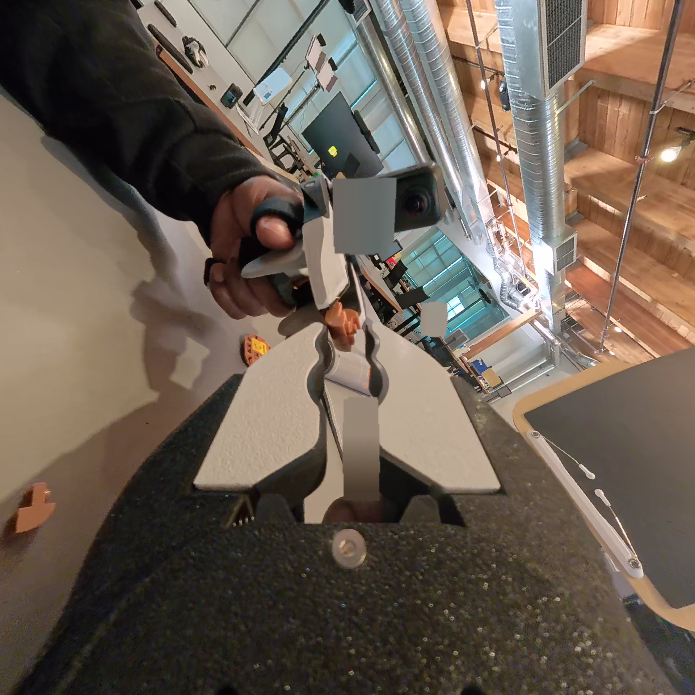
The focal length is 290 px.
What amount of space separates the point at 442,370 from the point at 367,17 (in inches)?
259.77

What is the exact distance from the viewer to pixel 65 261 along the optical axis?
0.180 metres

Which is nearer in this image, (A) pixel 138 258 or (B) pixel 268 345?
(A) pixel 138 258

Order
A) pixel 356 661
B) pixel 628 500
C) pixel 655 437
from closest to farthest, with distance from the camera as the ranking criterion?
pixel 356 661
pixel 628 500
pixel 655 437

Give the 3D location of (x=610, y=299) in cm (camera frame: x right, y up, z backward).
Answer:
(351.7, 63.6, -389.5)

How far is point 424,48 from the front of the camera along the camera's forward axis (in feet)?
12.466

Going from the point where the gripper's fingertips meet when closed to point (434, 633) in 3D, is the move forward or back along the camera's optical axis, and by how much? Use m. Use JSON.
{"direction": "back", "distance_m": 0.103}

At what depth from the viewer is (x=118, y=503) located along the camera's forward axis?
0.059 metres

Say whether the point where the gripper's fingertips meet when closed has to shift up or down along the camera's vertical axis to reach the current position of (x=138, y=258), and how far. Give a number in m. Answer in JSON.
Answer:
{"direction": "up", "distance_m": 0.061}

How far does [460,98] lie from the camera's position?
4.209 m

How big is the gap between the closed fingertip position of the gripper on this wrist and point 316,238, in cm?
4.9

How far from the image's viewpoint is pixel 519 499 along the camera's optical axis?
0.201ft

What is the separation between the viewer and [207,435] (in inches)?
2.90

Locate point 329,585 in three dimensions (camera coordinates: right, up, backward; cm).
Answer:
(-0.3, -3.7, -4.5)

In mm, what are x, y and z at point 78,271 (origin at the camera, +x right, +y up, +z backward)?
(-169, 48, -184)

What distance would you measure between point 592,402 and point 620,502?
160mm

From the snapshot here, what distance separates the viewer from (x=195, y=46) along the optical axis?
155.9 centimetres

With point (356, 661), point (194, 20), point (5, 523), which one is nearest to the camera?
point (356, 661)

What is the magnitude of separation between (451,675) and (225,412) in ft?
0.223

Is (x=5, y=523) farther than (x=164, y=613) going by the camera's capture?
Yes

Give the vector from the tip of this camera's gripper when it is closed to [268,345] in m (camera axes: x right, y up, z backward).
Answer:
(-0.080, -0.008, -0.152)

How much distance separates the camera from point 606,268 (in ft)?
12.855

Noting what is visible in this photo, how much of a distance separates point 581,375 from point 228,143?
0.660 metres

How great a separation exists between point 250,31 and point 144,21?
15.348 feet

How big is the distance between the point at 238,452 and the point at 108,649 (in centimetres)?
3.5

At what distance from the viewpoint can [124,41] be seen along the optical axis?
0.730 feet

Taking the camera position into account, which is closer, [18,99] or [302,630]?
[302,630]
